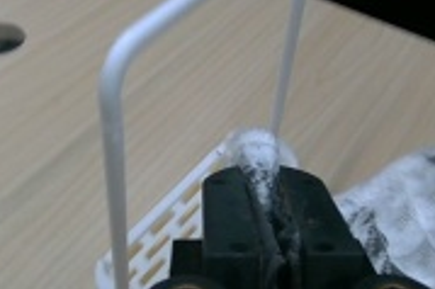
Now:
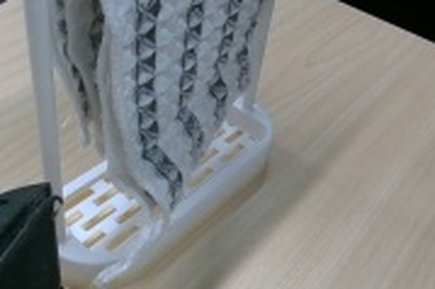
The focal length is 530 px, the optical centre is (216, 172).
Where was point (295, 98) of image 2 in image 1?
[310, 120]
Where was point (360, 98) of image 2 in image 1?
[372, 113]
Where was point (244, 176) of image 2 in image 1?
hidden
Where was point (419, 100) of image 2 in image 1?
[426, 109]
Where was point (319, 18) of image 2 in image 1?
[323, 28]
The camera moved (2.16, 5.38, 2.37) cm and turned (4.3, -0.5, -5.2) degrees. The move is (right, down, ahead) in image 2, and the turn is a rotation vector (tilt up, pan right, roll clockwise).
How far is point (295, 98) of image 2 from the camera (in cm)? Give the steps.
In image 1: (310, 120)
Lens distortion: small
Corrected for the turn = (310, 120) rotated by (-4.3, 0.5, 5.2) degrees = (317, 169)
Disparity in y = 169 − 98 = 71 px
Pixels from centre = 169 − 172 = -3 px
Depth = (focal length × move down − pixels from centre × move ahead) / disparity = (530 × 5.38 − (-3) × 2.37) / 71 = (2851.4 − (-7.11)) / 71 = 2858.51 / 71 = 40.3 cm
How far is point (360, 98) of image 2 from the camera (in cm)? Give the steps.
In image 1: (372, 113)
Lens distortion: small
Corrected for the turn = (372, 113) rotated by (-4.3, 0.5, 5.2) degrees = (379, 167)
Disparity in y = 167 − 98 = 69 px
Pixels from centre = 167 − 172 = -5 px
Depth = (focal length × move down − pixels from centre × move ahead) / disparity = (530 × 5.38 − (-5) × 2.37) / 69 = (2851.4 − (-11.85)) / 69 = 2863.25 / 69 = 41.5 cm
